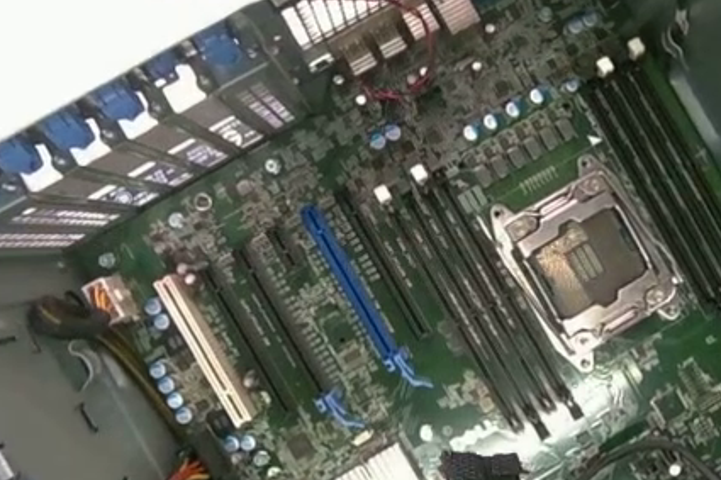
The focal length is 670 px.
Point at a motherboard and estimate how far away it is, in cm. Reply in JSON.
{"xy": [492, 253], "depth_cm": 36.3}
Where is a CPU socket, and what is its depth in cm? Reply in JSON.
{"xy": [591, 267], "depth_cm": 36.5}
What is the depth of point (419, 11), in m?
0.337
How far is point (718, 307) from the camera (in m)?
0.363
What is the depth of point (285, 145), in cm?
36.1
